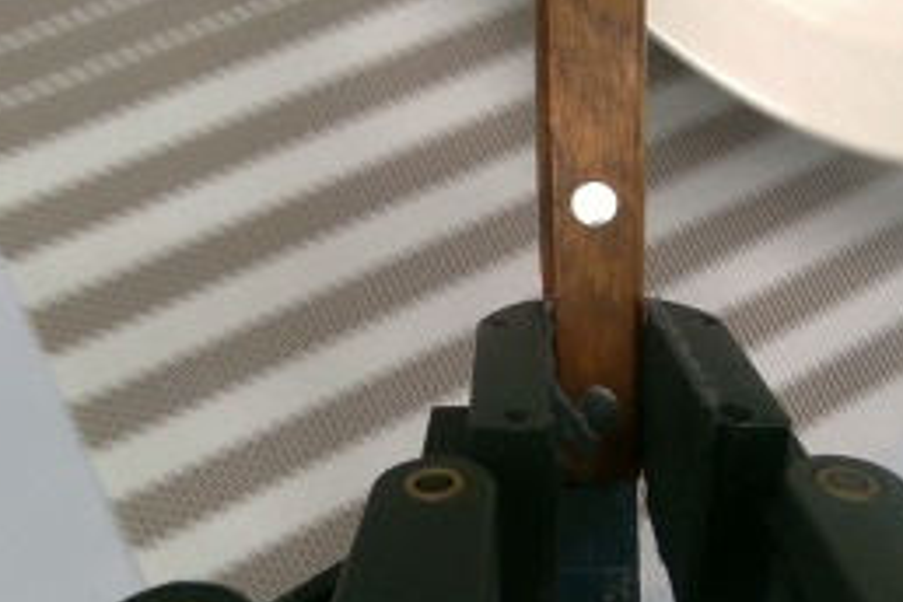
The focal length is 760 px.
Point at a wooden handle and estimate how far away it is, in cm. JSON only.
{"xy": [603, 85], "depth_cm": 9.7}
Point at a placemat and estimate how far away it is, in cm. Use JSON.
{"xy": [232, 106], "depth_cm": 17.3}
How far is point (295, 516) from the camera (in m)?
0.162
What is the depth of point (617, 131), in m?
0.098
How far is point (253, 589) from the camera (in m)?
0.158
